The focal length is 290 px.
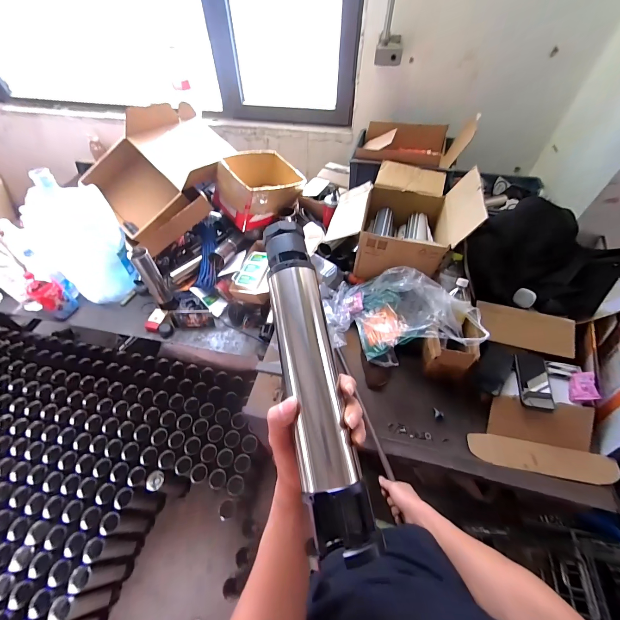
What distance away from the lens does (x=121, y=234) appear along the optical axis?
48.70 inches

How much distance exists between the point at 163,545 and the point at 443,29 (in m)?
2.425

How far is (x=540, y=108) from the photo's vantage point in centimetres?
131.6

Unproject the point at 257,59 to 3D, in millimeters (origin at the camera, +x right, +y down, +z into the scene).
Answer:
(-255, -1216, 1426)

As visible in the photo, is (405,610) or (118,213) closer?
(405,610)

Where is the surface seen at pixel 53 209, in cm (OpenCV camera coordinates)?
(-93.1, -36.4, 106.8)

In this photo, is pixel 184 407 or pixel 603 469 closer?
pixel 603 469

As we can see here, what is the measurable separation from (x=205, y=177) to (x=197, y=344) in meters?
0.978

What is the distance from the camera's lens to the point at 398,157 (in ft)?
3.744

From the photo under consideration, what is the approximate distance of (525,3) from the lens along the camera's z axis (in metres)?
1.073

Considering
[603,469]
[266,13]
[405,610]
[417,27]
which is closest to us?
[405,610]

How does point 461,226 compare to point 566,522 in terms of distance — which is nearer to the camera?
point 461,226

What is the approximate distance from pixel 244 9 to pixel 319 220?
983 mm

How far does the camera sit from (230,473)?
3.901 feet

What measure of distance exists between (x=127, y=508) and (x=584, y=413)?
1.568 m

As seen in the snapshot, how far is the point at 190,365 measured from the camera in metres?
1.474

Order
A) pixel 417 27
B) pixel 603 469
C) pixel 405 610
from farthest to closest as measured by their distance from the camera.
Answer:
pixel 417 27 > pixel 603 469 > pixel 405 610

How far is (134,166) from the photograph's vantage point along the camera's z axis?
1.306 meters

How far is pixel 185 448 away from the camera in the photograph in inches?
48.87

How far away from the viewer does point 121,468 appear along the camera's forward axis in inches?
47.28

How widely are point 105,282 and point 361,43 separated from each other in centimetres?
148.2

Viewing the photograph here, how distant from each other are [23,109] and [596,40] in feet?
9.449

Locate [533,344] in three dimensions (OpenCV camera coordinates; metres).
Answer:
(0.702, 0.107, 0.924)
